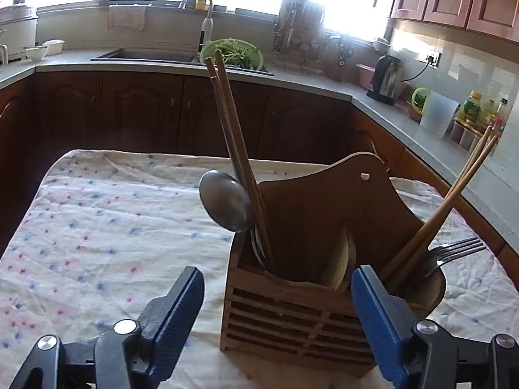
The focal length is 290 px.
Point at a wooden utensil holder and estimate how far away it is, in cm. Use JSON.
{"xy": [289, 311], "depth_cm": 18.9}
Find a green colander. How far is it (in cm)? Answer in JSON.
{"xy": [233, 55], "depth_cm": 125.6}
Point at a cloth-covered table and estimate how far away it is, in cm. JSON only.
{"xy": [101, 226], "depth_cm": 31.9}
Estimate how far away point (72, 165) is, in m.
0.394
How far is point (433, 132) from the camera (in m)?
0.974
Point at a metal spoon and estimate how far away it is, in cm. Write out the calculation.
Pixel: (226, 201)
Edge pixels: (212, 219), (241, 184)
Size in pixels = √((241 - 212)² + (219 - 184)²) = 45 px
True size ≈ 2.5 cm
Distance from the camera = focal length × true size / size in pixels = 290 × 2.5 / 45 = 16.1 cm
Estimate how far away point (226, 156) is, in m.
1.268
